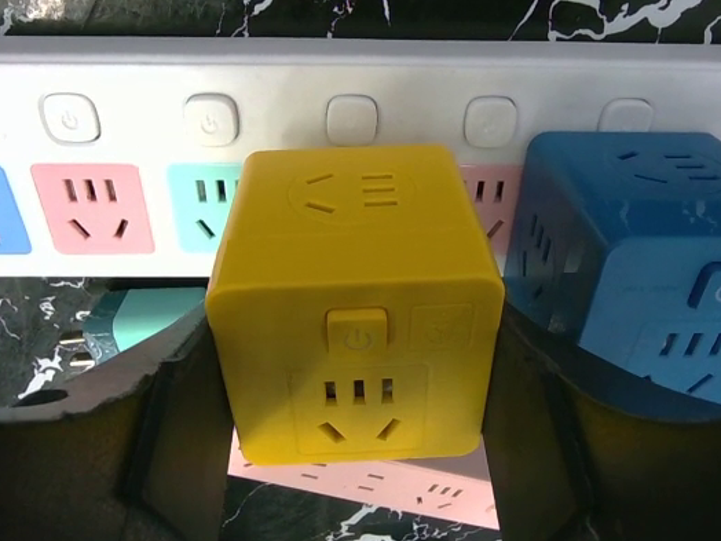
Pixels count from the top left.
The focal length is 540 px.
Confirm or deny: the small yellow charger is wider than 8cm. No
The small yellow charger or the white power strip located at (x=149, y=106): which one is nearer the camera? It's the small yellow charger.
